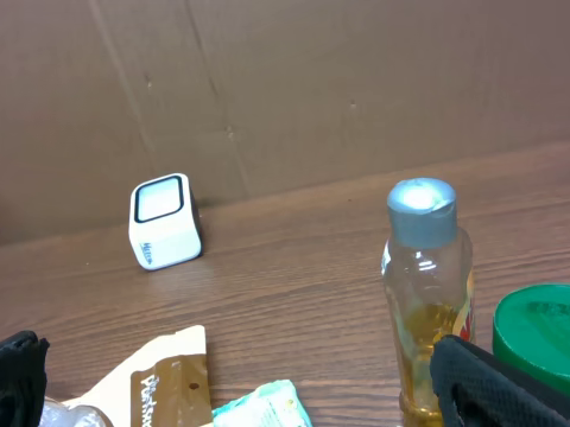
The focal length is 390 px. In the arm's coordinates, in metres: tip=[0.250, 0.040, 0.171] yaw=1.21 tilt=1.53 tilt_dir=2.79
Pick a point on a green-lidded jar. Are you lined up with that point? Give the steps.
Green-lidded jar: pixel (562, 337)
Going straight down, the gripper lands: below the image
Gap right in the image ≈ 0.129 m
Gap up in the image ≈ 0.071 m
Image right, in the arm's axes = (cos(yaw), sin(yaw)) = (cos(1.21), sin(1.21)) = (0.353, 0.936)
Image up, in the arm's axes = (-sin(yaw), cos(yaw)) = (-0.936, 0.353)
Move = gap right × image right + gap up × image up = 0.129 × (0.353, 0.936) + 0.071 × (-0.936, 0.353) = (-0.021, 0.146) m
Goal = tip + move = (0.250, 0.040) + (-0.021, 0.146) = (0.229, 0.186) m
Distance to move = √((-0.021)² + 0.146²) = 0.148 m
Lined up (within 0.02 m)? 0.148 ≥ 0.02, so no
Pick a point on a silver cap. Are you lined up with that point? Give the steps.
Silver cap: pixel (422, 202)
Going straight down, the gripper lands: below the image
Gap right in the image ≈ 0.076 m
Gap up in the image ≈ 0.093 m
Image right, in the arm's axes = (cos(yaw), sin(yaw)) = (cos(1.21), sin(1.21)) = (0.353, 0.936)
Image up, in the arm's axes = (-sin(yaw), cos(yaw)) = (-0.936, 0.353)
Move = gap right × image right + gap up × image up = 0.076 × (0.353, 0.936) + 0.093 × (-0.936, 0.353) = (-0.060, 0.104) m
Goal = tip + move = (0.250, 0.040) + (-0.060, 0.104) = (0.190, 0.144) m
Distance to move = √((-0.060)² + 0.104²) = 0.120 m
Lined up (within 0.02 m)? 0.120 ≥ 0.02, so no
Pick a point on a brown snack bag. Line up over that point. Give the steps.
Brown snack bag: pixel (152, 393)
Going straight down, the gripper lands: below the image
Gap right in the image ≈ -0.118 m
Gap up in the image ≈ 0.126 m
Image right, in the arm's axes = (cos(yaw), sin(yaw)) = (cos(1.21), sin(1.21)) = (0.353, 0.936)
Image up, in the arm's axes = (-sin(yaw), cos(yaw)) = (-0.936, 0.353)
Move = gap right × image right + gap up × image up = -0.118 × (0.353, 0.936) + 0.126 × (-0.936, 0.353) = (-0.160, -0.066) m
Goal = tip + move = (0.250, 0.040) + (-0.160, -0.066) = (0.090, -0.026) m
Distance to move = √((-0.160)² + (-0.066)²) = 0.173 m
Already lined up (within 0.02 m)? 0.173 ≥ 0.02, so no
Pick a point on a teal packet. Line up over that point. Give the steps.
Teal packet: pixel (268, 408)
Going straight down, the gripper lands: below the image
Gap right in the image ≈ -0.032 m
Gap up in the image ≈ 0.104 m
Image right, in the arm's axes = (cos(yaw), sin(yaw)) = (cos(1.21), sin(1.21)) = (0.353, 0.936)
Image up, in the arm's axes = (-sin(yaw), cos(yaw)) = (-0.936, 0.353)
Move = gap right × image right + gap up × image up = -0.032 × (0.353, 0.936) + 0.104 × (-0.936, 0.353) = (-0.109, 0.007) m
Goal = tip + move = (0.250, 0.040) + (-0.109, 0.007) = (0.141, 0.047) m
Distance to move = √((-0.109)² + 0.007²) = 0.109 m
Already lined up (within 0.02 m)? 0.109 ≥ 0.02, so no
